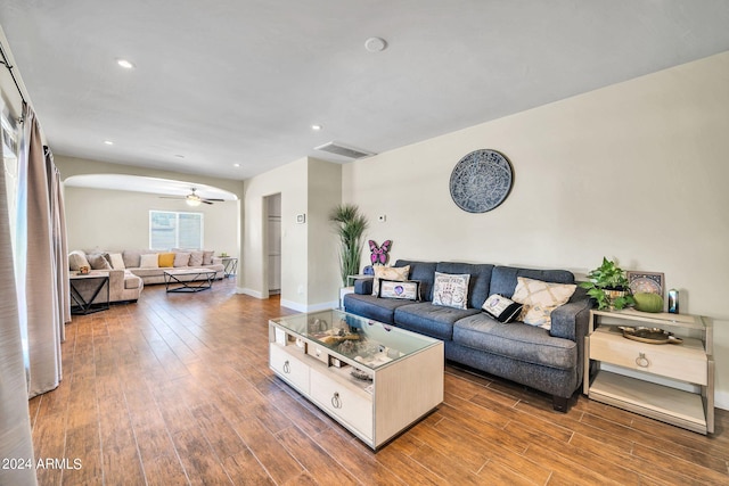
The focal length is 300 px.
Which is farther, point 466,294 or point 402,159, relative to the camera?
point 402,159

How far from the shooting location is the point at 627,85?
2.55 metres

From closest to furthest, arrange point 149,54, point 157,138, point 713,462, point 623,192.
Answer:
point 713,462
point 149,54
point 623,192
point 157,138

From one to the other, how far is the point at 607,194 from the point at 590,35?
1341 millimetres

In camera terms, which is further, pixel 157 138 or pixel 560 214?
pixel 157 138

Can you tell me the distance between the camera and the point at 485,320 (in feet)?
8.86

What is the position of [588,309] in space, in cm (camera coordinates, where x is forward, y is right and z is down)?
(242, 181, 54)

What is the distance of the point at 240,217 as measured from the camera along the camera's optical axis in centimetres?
674

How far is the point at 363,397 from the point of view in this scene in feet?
5.89

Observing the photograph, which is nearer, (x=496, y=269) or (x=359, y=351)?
(x=359, y=351)

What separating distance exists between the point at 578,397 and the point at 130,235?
407 inches

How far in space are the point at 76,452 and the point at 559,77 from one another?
4.24 meters

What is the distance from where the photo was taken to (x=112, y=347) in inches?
131

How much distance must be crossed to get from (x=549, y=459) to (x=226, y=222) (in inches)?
404

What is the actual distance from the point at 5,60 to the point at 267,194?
4030 mm

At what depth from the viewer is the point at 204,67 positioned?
7.64 ft

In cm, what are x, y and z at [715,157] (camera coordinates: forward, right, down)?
(222, 262, -64)

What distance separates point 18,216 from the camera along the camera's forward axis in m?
2.32

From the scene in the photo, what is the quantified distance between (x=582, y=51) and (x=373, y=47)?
4.96ft

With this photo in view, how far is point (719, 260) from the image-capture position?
2.20 m

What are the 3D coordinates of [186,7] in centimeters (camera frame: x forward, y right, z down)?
(172, -103, -136)

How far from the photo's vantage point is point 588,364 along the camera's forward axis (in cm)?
235

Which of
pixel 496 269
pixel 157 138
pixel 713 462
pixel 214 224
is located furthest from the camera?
pixel 214 224
